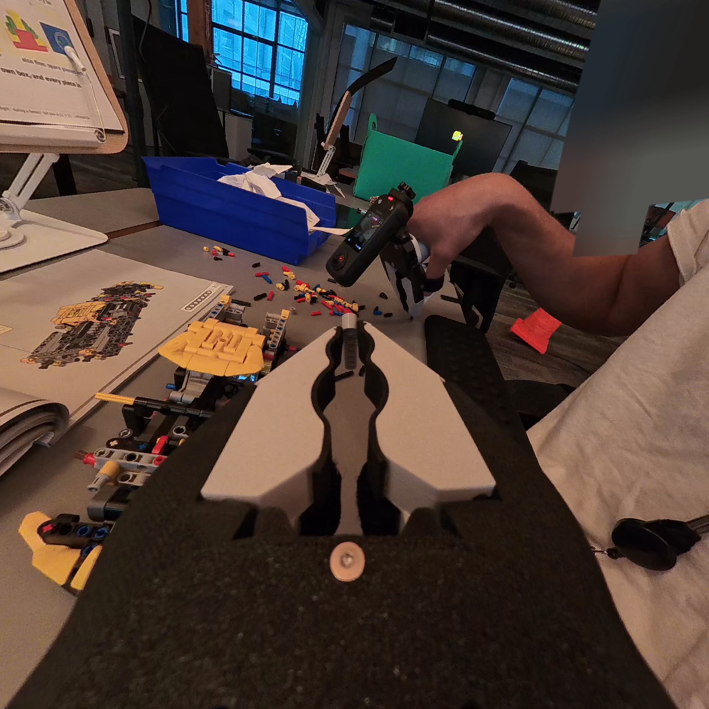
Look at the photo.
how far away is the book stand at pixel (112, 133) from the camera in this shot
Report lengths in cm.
39.2 centimeters, roughly.

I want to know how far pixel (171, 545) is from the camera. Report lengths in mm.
55 millimeters.

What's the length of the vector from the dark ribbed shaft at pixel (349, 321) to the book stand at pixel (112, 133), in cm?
roughly 49.0 centimeters

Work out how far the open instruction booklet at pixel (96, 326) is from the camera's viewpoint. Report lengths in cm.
The camera is 29.3 centimeters from the open instruction booklet at pixel (96, 326).

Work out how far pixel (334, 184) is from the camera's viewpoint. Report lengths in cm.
It's roughly 144.9 centimeters from the lens.

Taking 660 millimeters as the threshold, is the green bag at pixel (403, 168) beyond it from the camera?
yes

